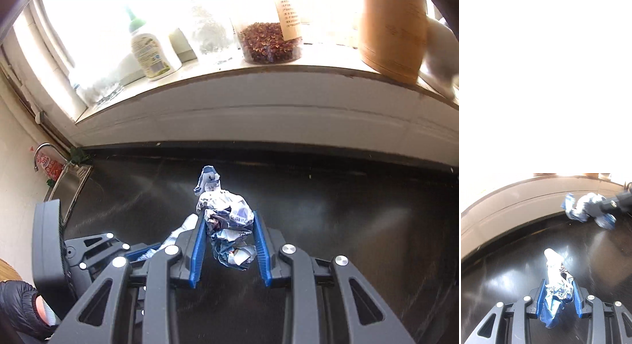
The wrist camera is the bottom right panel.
- From where this photo was taken, how far away is the crumpled wrapper located at 557,289?
- Around 10.2 centimeters
- For my depth test, please say which of the surface at 564,180 and the surface at 510,239 is the farther object.
- The surface at 510,239
- Is the surface at 592,211 or the surface at 621,233 the nearer one?
- The surface at 592,211
- How much distance separates the camera from the surface at 609,255?
- Around 20.4 centimeters
- Which of these two is further from the camera: the surface at 551,329, the surface at 521,230?
- The surface at 521,230
- How far is it from the surface at 621,233 over to the surface at 609,255?
- Around 13.9 centimeters
